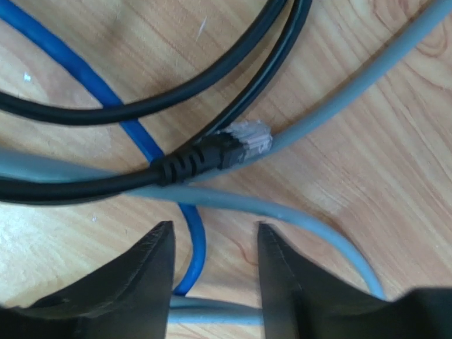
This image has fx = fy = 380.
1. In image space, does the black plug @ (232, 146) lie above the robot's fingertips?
Yes.
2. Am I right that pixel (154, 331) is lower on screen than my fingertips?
Yes.
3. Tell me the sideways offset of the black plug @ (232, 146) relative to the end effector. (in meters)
0.007 meters right.
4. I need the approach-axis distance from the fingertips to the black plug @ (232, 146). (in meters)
0.011 meters.
